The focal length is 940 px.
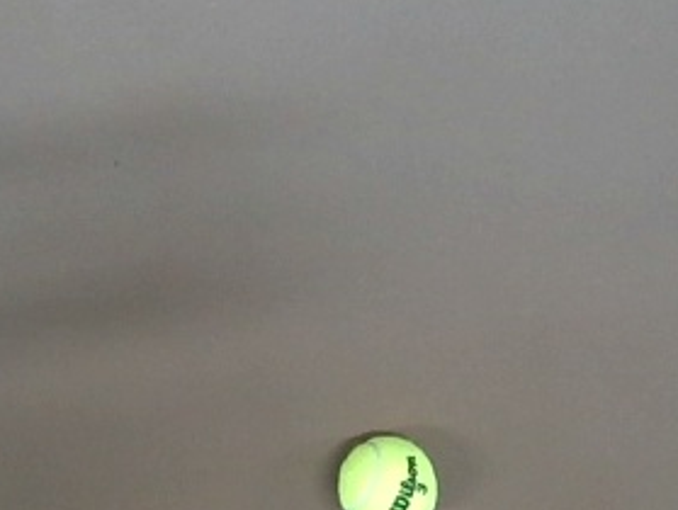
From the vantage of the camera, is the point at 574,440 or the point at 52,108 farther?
the point at 574,440

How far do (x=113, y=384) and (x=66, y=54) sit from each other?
0.762 ft

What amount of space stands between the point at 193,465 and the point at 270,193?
21.1cm

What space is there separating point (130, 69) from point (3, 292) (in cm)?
17.9

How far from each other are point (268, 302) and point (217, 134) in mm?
122

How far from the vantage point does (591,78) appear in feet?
2.043

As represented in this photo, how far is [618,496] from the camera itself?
71.9cm

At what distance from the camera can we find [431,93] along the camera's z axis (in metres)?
0.618

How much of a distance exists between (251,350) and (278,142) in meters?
0.150

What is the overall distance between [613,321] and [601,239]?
63 millimetres

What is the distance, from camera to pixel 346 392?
0.677 meters

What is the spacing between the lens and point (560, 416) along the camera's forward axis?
69.5cm

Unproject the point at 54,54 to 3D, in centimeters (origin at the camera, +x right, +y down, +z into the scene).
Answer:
(-18.3, -12.9, 59.3)

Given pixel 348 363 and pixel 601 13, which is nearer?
pixel 601 13

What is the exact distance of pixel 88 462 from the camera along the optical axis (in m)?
0.679

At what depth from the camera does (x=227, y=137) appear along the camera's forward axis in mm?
617

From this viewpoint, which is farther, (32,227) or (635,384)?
(635,384)

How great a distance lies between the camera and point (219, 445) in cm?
68.2

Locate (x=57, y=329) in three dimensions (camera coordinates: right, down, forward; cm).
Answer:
(-19.6, 5.1, 64.8)

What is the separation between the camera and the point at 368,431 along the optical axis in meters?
0.688

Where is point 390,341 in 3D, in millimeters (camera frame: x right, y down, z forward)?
(35, 60, 668)
